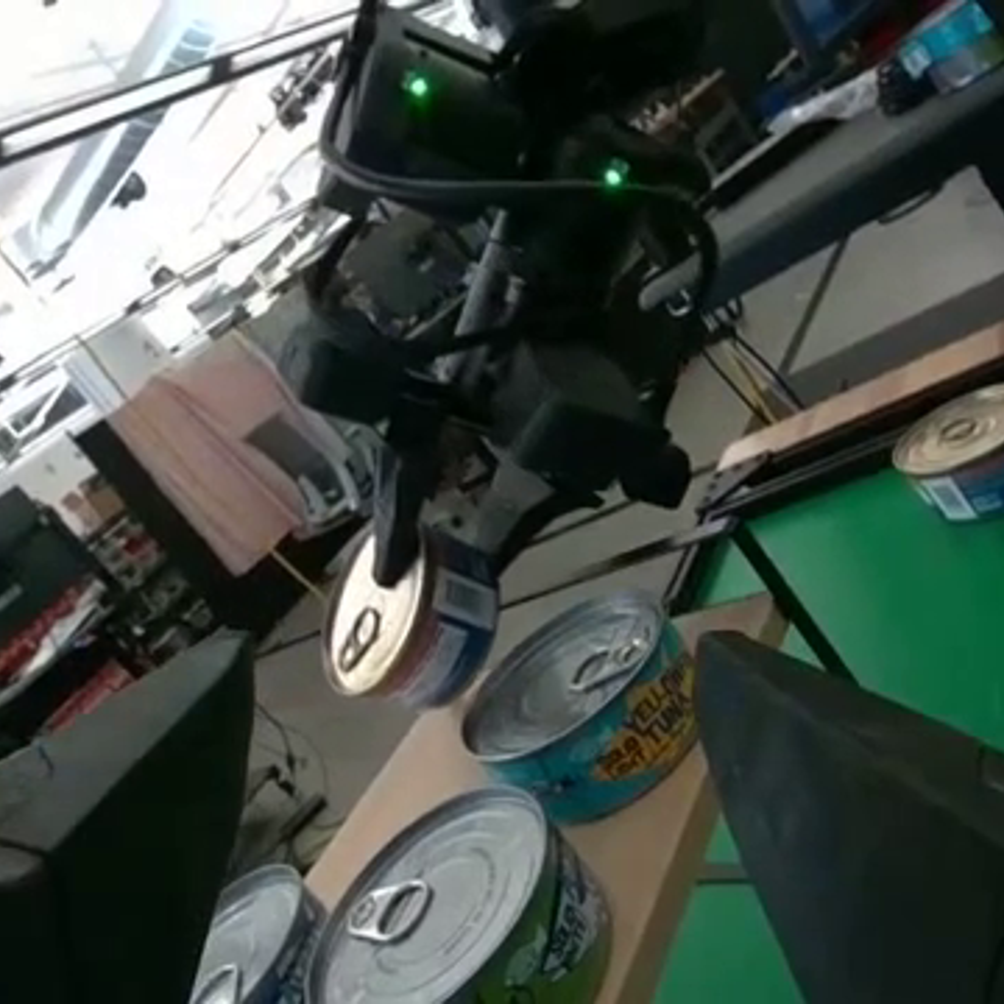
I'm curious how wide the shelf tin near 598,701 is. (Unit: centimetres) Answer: roughly 7.5 centimetres
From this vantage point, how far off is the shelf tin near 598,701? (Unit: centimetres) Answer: Depth: 28.3 centimetres.
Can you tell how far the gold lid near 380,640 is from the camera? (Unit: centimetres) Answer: Looks like 38.2 centimetres.
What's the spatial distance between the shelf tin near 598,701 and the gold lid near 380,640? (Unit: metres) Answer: 0.121 metres
